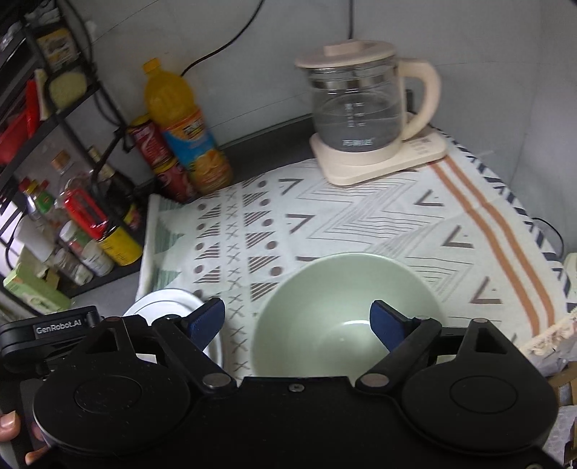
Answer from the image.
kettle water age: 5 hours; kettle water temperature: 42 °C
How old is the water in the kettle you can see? 5 hours
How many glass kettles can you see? One kettle
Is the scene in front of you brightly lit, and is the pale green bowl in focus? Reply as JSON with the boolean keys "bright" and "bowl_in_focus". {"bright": true, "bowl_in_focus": true}
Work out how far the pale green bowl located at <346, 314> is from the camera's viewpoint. 24.2 cm.
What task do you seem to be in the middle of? Handling dishes on a kitchen surface
